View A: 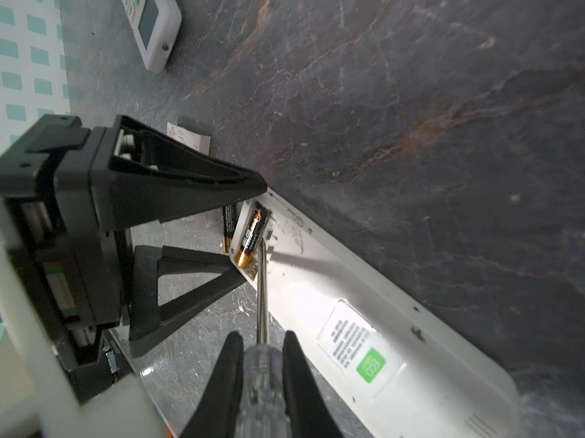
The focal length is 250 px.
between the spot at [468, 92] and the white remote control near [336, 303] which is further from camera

the white remote control near [336, 303]

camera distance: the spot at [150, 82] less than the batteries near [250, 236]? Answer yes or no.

no

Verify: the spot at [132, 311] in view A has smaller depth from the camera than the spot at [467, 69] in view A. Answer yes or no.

no

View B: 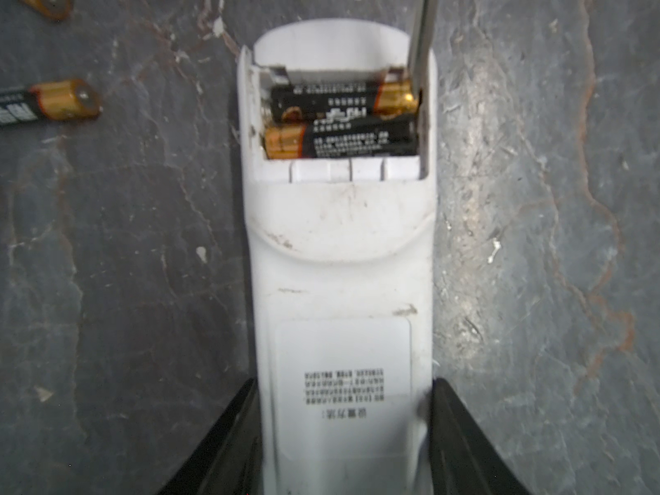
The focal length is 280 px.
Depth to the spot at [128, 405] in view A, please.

5.9 centimeters

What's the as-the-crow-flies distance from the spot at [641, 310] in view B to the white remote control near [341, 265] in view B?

11.2 centimeters

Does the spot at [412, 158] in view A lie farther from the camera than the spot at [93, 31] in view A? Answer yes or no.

no

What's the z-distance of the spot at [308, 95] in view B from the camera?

7.9 centimeters

